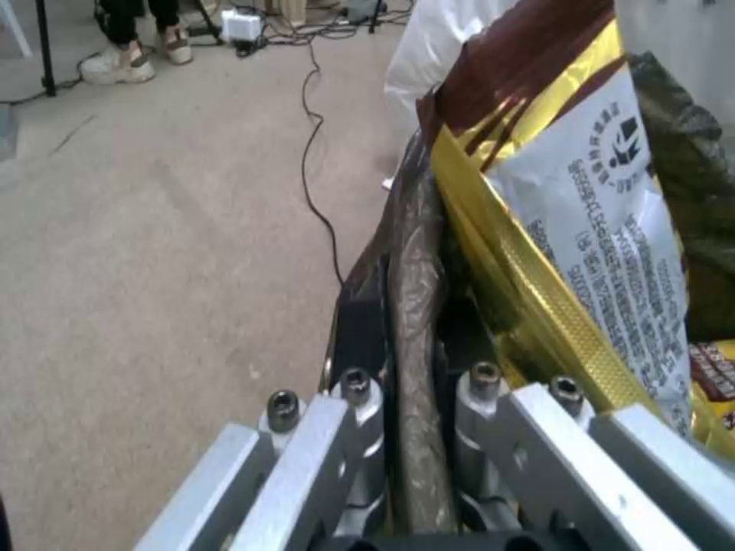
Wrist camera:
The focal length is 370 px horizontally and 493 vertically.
The 3D distance between point (x=138, y=347) and point (x=215, y=425) comes to 208mm.
The range from the camera to point (x=180, y=423) is 579mm.
For point (x=285, y=63) versus point (x=138, y=347), closer to the camera is point (x=138, y=347).
The estimated depth of point (x=217, y=383) from the camera is 622mm.
The camera sees point (x=215, y=425) at a depth of 578mm.
The estimated depth of point (x=88, y=135) from the camera is 1134mm.
Along the camera's viewing axis, point (x=96, y=84) is 1368mm out.
